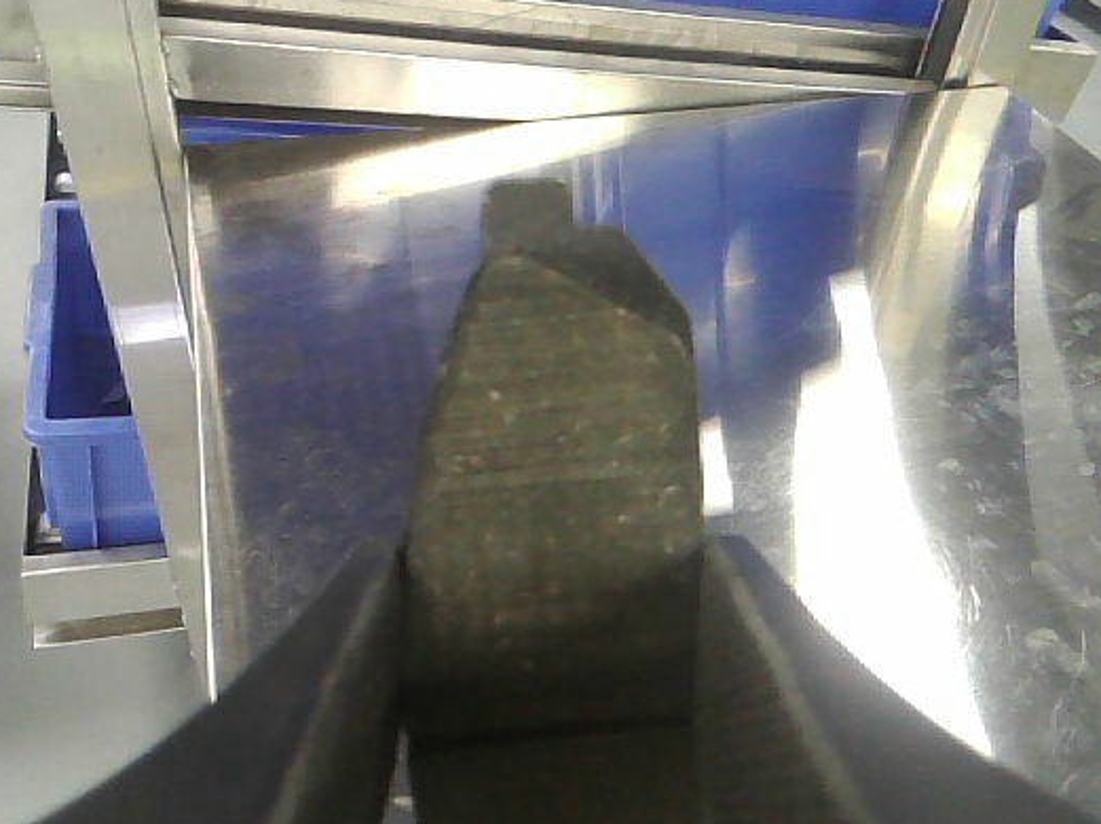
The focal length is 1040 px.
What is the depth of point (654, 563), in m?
0.114
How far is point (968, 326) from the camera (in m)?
0.568
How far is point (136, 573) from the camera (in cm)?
102.2
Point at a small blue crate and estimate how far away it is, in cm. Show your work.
Pixel: (83, 356)
Edges: (37, 264), (111, 546)
Size in pixels = √((111 - 37)² + (546 - 264)²) = 292 px
Actual size ≈ 29.6 cm
Distance from the camera = focal length × actual size / size in pixels = 1040 × 29.6 / 292 = 105.4 cm
